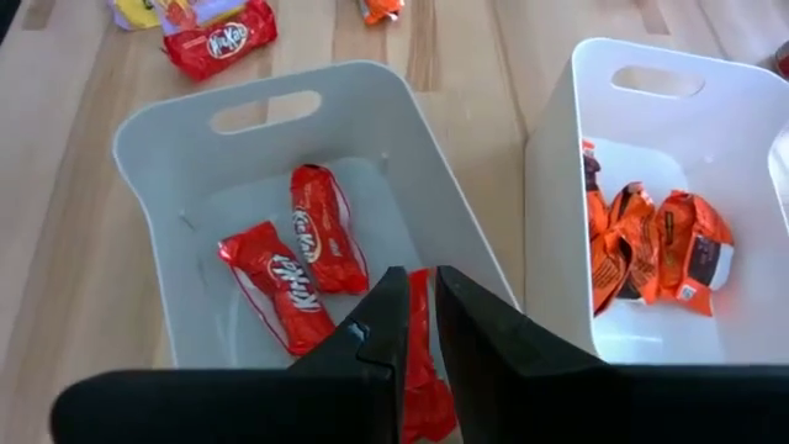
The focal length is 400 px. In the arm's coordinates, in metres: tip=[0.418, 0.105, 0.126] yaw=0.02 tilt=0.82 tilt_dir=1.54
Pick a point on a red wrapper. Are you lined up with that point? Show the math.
Red wrapper: pixel (419, 310)
Spot straight below the gripper: (398, 355)
Error right in the image ≈ 0.009 m
Error up in the image ≈ 0.021 m
Image right, in the arm's axes = (cos(yaw), sin(yaw)) = (cos(0.02), sin(0.02)) = (1.000, 0.020)
Image up, in the arm's axes = (-sin(yaw), cos(yaw)) = (-0.020, 1.000)
Move = error right × image right + error up × image up = 0.009 × (1.000, 0.020) + 0.021 × (-0.020, 1.000) = (0.009, 0.021) m
Target = tip + move = (0.418, 0.105) + (0.009, 0.021) = (0.427, 0.126) m
Distance to move = √(0.009² + 0.021²) = 0.023 m
Lined up (within 0.02 m)? 0.023 ≥ 0.02, so no
